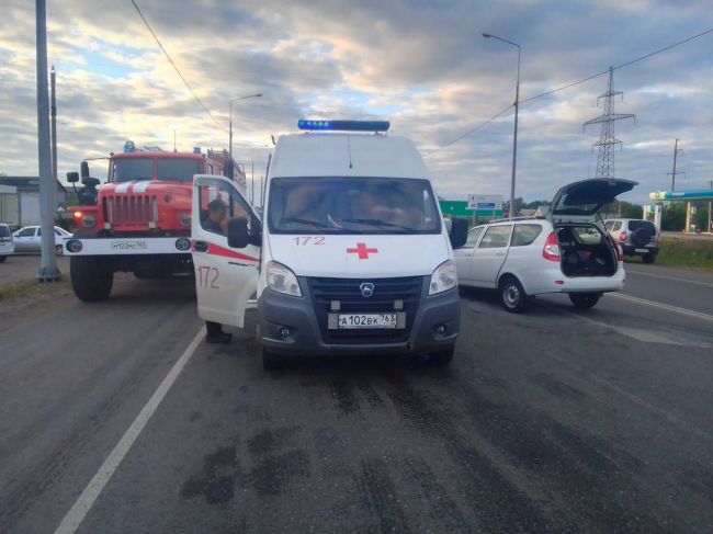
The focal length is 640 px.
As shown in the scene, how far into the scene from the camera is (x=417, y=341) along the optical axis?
19.7ft

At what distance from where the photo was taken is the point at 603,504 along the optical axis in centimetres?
376

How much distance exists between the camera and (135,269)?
11930 mm

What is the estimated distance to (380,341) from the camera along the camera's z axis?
5.96m

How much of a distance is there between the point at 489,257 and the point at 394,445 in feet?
24.7

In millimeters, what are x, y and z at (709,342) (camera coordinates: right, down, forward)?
(4716, 1012, 8594)

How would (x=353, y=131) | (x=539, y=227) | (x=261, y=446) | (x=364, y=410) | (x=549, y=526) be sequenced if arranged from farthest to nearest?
(x=539, y=227) > (x=353, y=131) > (x=364, y=410) > (x=261, y=446) > (x=549, y=526)

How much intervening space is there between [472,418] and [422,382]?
3.72ft

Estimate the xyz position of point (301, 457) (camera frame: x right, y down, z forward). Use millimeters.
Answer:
(-383, 1318, 4438)

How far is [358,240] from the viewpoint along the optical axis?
6.35 meters

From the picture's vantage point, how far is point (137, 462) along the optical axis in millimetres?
4363

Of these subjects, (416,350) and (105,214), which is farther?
(105,214)

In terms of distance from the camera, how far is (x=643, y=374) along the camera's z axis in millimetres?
6816

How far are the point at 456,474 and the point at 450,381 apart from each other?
7.52 ft

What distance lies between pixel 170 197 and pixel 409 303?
686 centimetres

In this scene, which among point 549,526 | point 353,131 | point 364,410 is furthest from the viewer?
point 353,131

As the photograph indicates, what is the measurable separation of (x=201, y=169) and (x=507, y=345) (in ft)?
24.3

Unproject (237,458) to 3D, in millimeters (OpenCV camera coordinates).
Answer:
(-818, 1320, 4418)

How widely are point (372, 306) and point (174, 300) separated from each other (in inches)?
293

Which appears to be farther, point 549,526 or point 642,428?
point 642,428

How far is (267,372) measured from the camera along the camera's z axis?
6660 millimetres

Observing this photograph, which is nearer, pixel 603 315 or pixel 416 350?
pixel 416 350

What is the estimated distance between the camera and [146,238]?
11.0 metres
